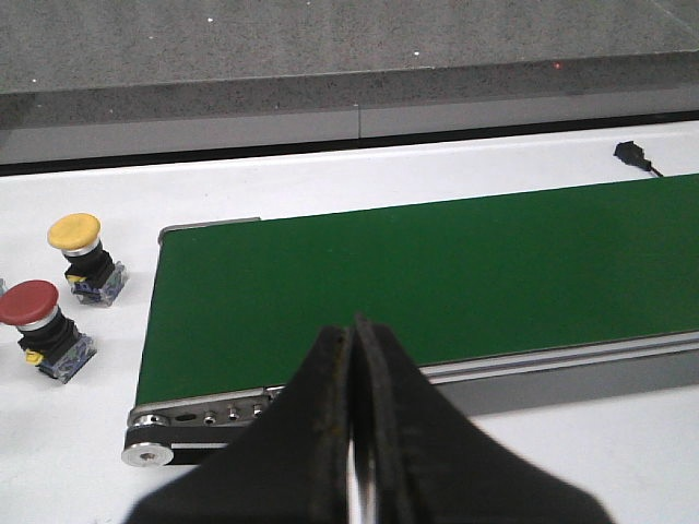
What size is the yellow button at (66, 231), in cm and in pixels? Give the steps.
True size ≈ 3.8 cm
Edge pixels: (48, 231), (98, 231)
Apparent size = 98 − 48 = 50 px
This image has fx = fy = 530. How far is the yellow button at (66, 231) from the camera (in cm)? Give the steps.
Distance from the camera = focal length × true size ÷ apparent size = 530 × 3.8 ÷ 50 = 40.3 cm
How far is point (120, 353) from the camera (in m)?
0.422
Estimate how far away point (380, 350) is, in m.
0.103
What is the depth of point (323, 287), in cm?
37.8
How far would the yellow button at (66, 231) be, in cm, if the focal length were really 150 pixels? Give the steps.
Distance from the camera = focal length × true size ÷ apparent size = 150 × 3.8 ÷ 50 = 11.4 cm
